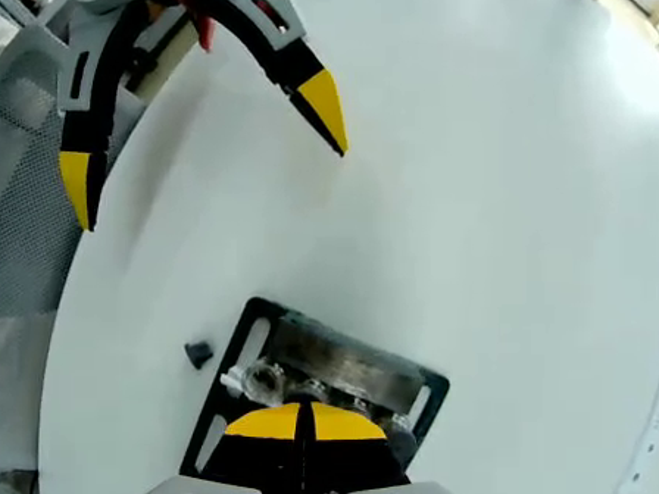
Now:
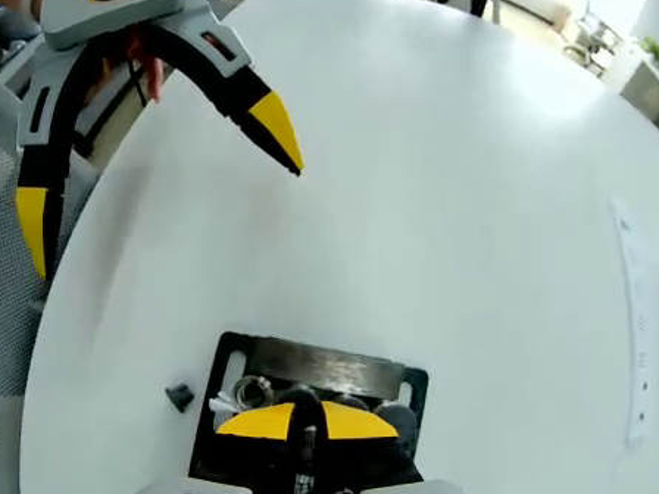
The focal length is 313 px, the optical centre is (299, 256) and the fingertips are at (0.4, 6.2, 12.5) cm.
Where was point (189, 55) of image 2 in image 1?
[238, 19]
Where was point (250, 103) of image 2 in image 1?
[301, 80]
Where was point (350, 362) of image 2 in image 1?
[369, 366]
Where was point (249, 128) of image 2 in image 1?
[297, 102]
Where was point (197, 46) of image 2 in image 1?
[247, 12]
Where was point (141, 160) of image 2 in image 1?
[189, 100]
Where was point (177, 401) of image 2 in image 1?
[194, 358]
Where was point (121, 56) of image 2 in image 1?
[172, 2]
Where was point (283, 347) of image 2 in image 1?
[305, 336]
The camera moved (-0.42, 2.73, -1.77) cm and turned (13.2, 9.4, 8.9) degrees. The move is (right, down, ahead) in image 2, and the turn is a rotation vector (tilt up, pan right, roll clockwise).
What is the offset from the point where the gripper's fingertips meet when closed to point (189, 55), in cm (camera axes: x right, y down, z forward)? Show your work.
Same point in image 1: (238, 19)
Lens distortion: too large to triangulate
Depth by eye ~ 14.1 cm
Right of the camera ~ -6.2 cm
Down from the camera ~ -11.3 cm
Offset = (right, down, depth) - fingertips = (-6.2, -11.3, 14.1) - (0.4, 6.2, 12.5) = (-6.6, -17.5, 1.6) cm
Is that point where the fingertips would close? no
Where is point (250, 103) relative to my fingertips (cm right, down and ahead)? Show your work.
Same point in image 1: (301, 80)
Lens distortion: too large to triangulate
Depth by eye ~ 15.7 cm
Right of the camera ~ -2.7 cm
Down from the camera ~ -8.5 cm
Offset = (right, down, depth) - fingertips = (-2.7, -8.5, 15.7) - (0.4, 6.2, 12.5) = (-3.1, -14.7, 3.2) cm
Is that point where the fingertips would close? no
